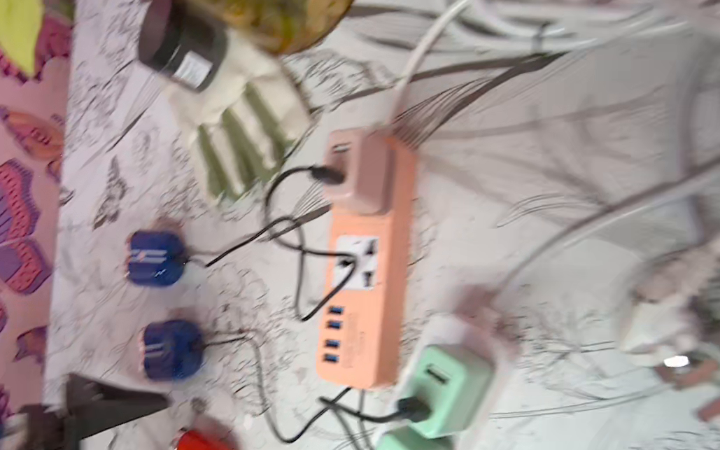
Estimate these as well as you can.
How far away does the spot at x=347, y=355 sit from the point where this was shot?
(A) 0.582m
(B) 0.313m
(B)
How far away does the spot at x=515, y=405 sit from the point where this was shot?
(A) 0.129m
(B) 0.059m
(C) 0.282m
(C)
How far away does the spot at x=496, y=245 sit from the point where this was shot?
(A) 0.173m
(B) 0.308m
(B)
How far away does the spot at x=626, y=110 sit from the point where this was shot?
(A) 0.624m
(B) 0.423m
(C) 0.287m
(C)
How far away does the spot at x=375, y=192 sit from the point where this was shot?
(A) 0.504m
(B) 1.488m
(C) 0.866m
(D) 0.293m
(D)
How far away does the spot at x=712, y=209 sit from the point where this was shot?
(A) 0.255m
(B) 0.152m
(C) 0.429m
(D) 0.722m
(A)
